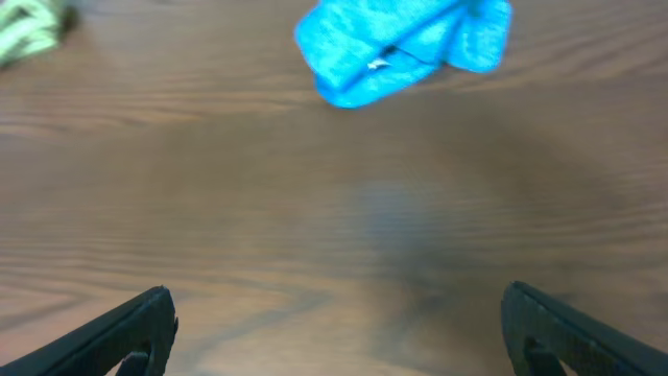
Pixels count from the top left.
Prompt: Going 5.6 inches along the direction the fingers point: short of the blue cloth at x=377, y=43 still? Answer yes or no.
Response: yes

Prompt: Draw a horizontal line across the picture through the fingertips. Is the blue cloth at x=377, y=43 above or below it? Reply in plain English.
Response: In the picture, the blue cloth at x=377, y=43 is above the fingertips.

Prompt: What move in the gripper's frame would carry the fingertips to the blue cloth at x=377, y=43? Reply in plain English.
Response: The TCP reaches the blue cloth at x=377, y=43 after a tool-frame translation of 0.039 meters to the right, 0.063 meters up and 0.248 meters forward.

